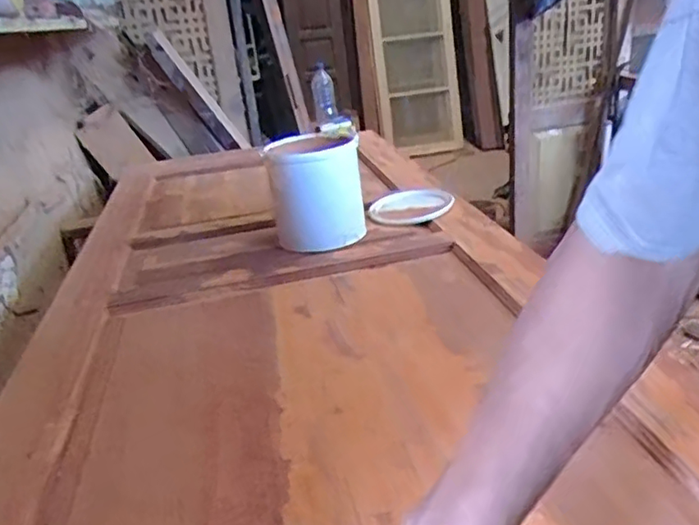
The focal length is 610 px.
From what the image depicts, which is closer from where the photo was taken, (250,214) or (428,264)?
(428,264)

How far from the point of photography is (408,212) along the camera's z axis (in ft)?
4.220

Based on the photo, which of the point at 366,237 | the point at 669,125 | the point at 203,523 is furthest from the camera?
the point at 366,237

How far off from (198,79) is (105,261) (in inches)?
60.29

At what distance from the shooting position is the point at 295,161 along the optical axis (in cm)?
112.5

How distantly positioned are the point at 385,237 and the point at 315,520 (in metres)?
0.701

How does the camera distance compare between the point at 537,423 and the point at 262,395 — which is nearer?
the point at 537,423

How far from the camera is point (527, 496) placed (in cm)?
30.4

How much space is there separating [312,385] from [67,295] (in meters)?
0.530

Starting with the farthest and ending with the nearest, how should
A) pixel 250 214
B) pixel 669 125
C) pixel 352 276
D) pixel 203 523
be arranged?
pixel 250 214
pixel 352 276
pixel 203 523
pixel 669 125

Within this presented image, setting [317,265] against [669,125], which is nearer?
[669,125]

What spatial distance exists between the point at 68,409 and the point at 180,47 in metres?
2.185

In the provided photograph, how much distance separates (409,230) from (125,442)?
2.248 ft

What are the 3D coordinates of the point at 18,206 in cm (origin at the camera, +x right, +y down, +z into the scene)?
(-87.2, -14.8, 161.3)

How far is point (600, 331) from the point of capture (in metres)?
0.326

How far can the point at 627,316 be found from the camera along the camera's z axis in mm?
330

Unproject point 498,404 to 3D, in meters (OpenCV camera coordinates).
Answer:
(0.078, 0.074, 0.320)

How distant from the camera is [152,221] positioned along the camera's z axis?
4.827 ft

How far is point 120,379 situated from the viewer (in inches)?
32.73

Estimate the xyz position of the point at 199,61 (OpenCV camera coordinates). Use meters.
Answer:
(-0.646, -0.865, 2.642)

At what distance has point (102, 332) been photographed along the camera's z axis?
960 millimetres

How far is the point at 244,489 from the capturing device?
62.0 centimetres

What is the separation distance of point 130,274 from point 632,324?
1.074 meters
